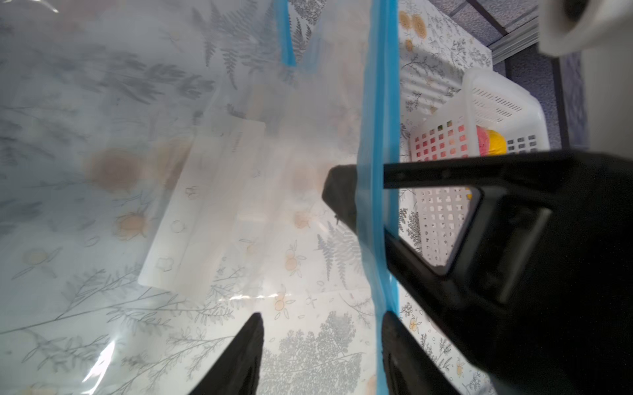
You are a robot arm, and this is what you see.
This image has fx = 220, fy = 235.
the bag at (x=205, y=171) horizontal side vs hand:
Left.
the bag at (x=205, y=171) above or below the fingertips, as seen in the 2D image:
Above.
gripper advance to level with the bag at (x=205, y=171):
11.6 cm.
